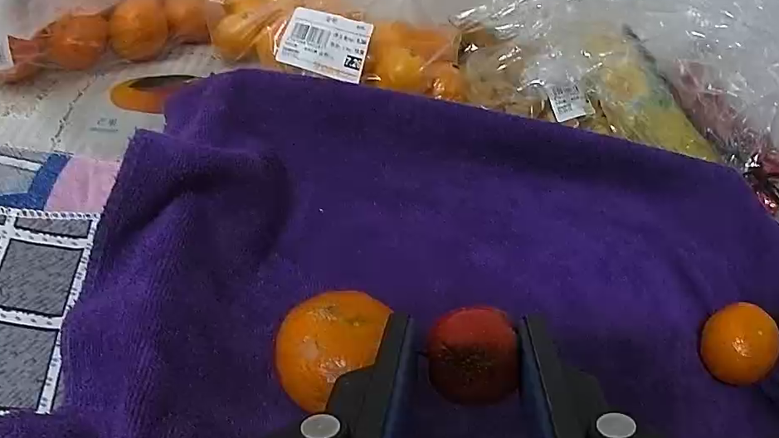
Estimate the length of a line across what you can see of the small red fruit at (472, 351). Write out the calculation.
True size ~ 2.2 cm
Endpoints: (471, 307), (474, 403)
Size in pixels = sqrt((474 - 471)**2 + (403 - 307)**2) = 96 px
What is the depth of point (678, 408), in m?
0.20
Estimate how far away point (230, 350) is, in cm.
14.4
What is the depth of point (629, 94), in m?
0.34
